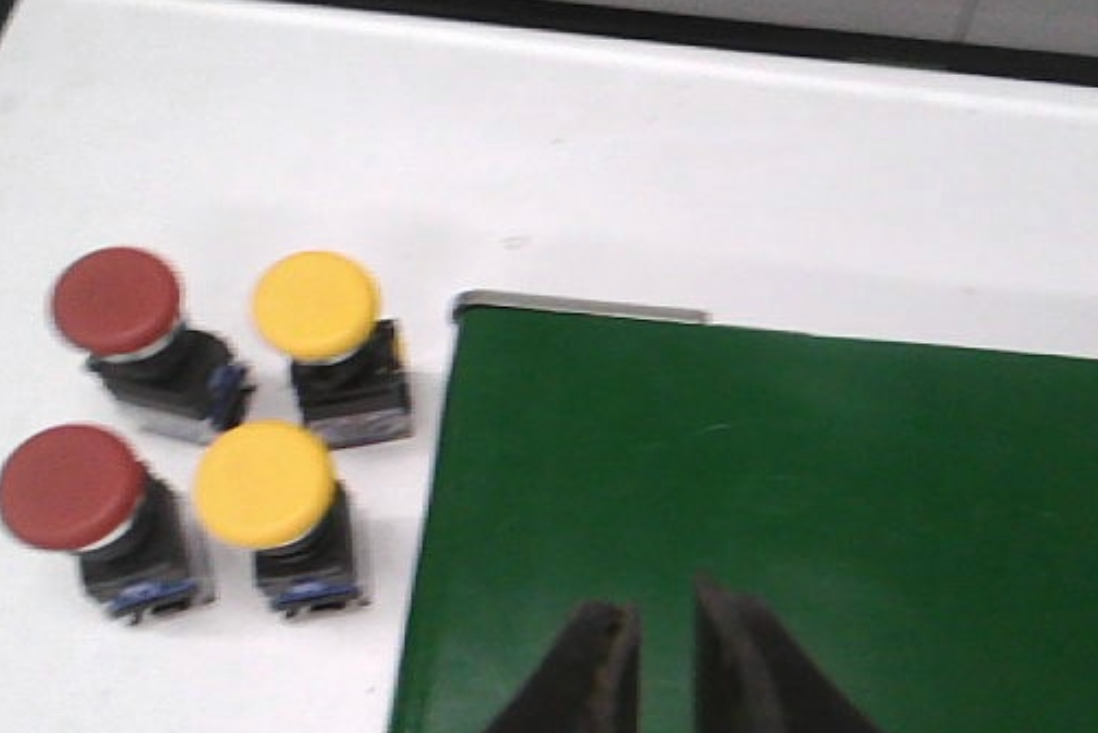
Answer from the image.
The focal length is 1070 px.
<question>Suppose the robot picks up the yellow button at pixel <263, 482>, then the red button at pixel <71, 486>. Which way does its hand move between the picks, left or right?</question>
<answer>left</answer>
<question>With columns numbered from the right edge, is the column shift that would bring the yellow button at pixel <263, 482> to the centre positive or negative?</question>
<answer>negative</answer>
